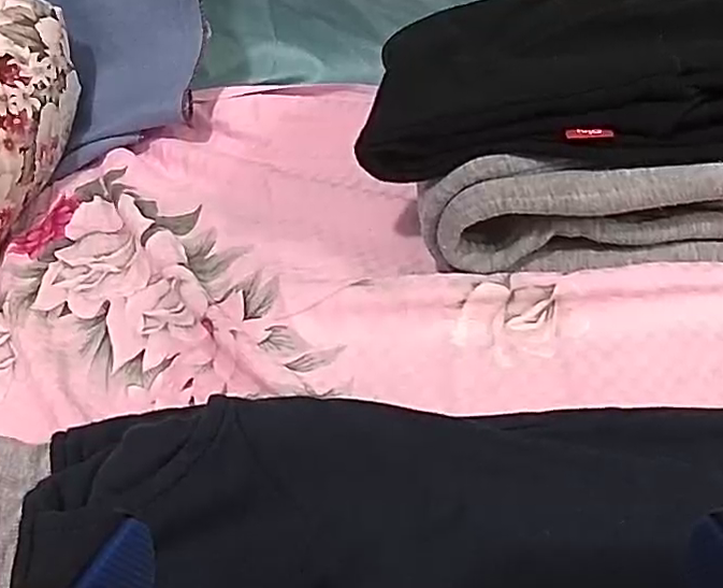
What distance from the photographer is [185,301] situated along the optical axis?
331 mm

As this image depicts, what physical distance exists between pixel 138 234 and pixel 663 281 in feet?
0.97

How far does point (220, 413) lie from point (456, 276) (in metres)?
0.13

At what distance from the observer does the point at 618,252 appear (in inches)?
11.89

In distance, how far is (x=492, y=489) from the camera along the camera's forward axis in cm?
21.0

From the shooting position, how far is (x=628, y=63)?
268 millimetres

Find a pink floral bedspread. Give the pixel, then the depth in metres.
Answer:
[632,334], 0.272 metres

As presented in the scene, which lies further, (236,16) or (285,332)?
(236,16)

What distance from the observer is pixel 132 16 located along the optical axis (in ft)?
1.54

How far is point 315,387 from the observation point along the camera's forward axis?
277mm

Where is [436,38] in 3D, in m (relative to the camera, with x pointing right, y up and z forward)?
(0.037, 0.131, 0.319)

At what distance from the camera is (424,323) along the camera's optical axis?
296 mm

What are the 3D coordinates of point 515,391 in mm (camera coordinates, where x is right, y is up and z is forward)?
(62, -39, 260)

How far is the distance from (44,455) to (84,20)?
390 mm

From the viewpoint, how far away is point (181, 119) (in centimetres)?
45.4

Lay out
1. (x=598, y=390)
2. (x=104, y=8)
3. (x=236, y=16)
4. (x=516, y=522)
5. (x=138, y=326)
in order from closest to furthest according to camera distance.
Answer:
(x=516, y=522) < (x=598, y=390) < (x=138, y=326) < (x=104, y=8) < (x=236, y=16)

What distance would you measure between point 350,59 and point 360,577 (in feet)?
1.48

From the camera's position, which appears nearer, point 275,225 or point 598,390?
point 598,390
